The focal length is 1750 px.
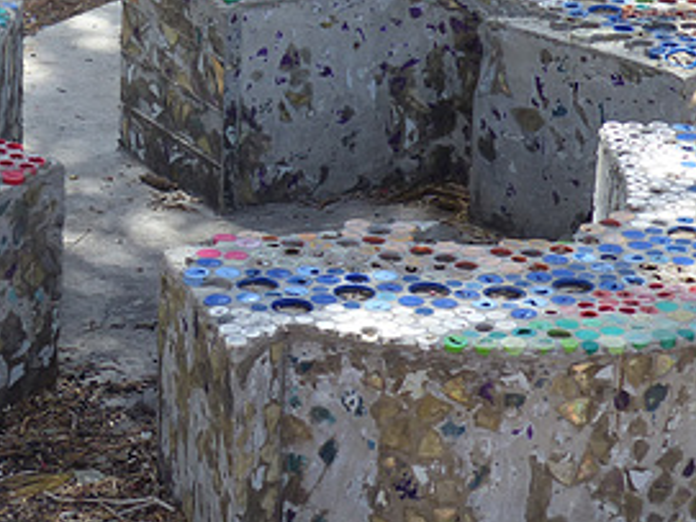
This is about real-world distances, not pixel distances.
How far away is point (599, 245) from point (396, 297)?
0.54m

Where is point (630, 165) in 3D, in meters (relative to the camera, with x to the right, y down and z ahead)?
(0.65, -0.22, 4.04)

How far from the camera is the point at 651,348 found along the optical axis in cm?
317

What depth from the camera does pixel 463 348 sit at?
10.2ft

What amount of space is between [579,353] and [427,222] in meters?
2.16

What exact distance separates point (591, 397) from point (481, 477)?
248 mm

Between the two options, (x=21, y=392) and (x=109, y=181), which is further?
(x=109, y=181)

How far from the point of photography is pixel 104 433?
13.1 ft

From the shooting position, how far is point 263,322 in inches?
125

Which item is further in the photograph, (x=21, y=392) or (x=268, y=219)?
(x=268, y=219)

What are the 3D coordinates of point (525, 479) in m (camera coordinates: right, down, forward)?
(0.32, 0.40, 3.21)

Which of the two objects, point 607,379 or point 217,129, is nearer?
point 607,379

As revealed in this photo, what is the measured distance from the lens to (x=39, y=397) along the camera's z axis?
13.4 feet

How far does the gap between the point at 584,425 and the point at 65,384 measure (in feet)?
4.91

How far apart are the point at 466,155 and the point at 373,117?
14.0 inches

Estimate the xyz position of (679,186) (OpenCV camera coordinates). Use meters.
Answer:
(0.74, -0.17, 3.94)

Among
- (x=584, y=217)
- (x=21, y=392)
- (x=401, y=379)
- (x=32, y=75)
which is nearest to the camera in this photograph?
(x=401, y=379)

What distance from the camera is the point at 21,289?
3.86 metres

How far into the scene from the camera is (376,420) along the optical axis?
10.4 feet

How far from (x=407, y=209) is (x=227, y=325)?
223 centimetres

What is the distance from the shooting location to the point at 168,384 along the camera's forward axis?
3.56m

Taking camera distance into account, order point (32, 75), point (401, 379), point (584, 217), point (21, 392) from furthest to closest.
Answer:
point (32, 75) > point (584, 217) > point (21, 392) > point (401, 379)

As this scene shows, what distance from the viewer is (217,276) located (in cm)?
340
